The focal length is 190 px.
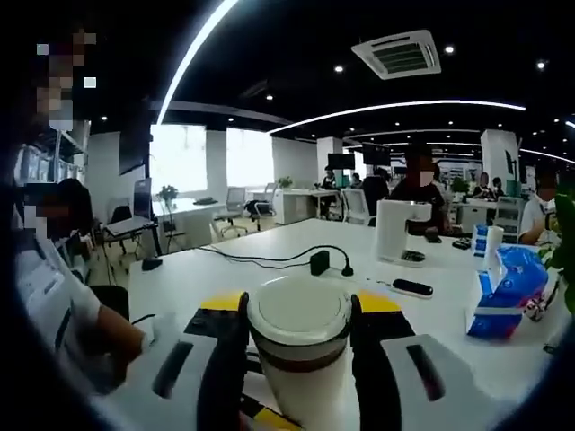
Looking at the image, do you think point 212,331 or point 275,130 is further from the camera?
point 275,130

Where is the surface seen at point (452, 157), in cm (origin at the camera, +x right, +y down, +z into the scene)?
(486.5, -164.1, 427.2)

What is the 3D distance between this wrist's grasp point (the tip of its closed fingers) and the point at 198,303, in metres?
0.412

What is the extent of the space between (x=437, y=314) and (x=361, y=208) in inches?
86.21

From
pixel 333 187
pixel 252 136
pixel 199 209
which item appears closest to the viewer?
pixel 199 209

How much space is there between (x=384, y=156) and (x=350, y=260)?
10.377 ft

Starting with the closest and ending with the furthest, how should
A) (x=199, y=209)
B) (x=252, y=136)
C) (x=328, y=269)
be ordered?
(x=328, y=269), (x=199, y=209), (x=252, y=136)

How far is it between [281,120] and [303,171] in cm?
196.3

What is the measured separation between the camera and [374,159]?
3151mm

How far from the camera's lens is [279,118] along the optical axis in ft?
15.815

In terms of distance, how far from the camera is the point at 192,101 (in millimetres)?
3079

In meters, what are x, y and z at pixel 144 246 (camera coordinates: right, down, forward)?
(-1.231, 0.295, 1.141)

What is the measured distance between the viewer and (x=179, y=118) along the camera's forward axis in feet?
12.216

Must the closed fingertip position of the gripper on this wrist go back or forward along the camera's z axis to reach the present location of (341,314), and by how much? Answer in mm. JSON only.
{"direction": "back", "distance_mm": 43}

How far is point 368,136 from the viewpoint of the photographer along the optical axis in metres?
5.483

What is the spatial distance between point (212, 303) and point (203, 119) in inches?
213.49

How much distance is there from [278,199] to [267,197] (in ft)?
2.264

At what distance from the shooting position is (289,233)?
1.061 metres

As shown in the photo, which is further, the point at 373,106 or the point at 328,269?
the point at 373,106

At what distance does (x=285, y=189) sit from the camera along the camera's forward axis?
14.759 ft

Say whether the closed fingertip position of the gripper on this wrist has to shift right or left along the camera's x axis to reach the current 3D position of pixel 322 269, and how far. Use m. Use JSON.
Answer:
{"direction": "right", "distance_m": 0.072}

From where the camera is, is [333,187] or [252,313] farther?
[333,187]

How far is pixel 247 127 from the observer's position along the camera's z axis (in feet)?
17.529

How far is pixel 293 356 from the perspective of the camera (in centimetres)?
7.2

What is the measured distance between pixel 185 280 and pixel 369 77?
3791 mm

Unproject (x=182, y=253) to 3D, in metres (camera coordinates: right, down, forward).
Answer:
(-0.505, 0.194, 0.716)

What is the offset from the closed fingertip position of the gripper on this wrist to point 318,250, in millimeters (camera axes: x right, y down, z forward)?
(80, 113, 655)
